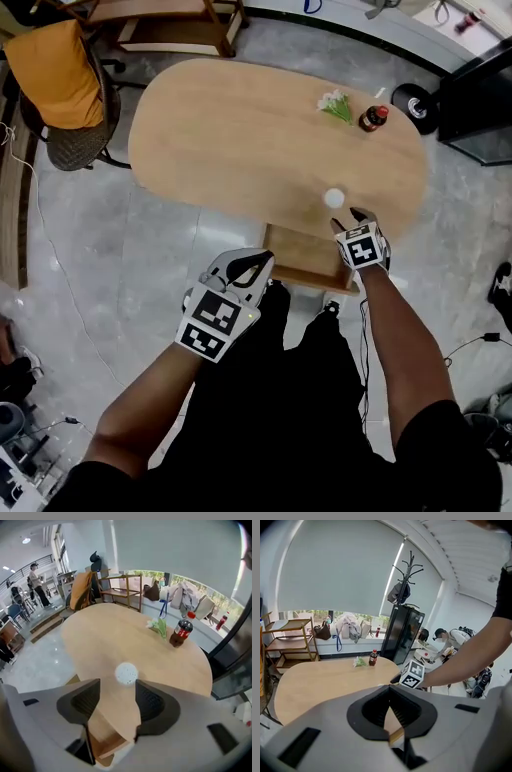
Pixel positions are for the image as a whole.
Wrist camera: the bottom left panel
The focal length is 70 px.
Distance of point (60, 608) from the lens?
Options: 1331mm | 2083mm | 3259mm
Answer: 1331mm
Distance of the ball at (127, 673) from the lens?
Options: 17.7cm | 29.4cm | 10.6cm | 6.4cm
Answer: 17.7cm
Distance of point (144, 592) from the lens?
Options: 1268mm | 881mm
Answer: 881mm
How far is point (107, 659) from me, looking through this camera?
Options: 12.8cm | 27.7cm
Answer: 27.7cm
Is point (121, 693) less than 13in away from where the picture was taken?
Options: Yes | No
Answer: Yes
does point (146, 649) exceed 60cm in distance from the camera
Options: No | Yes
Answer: No
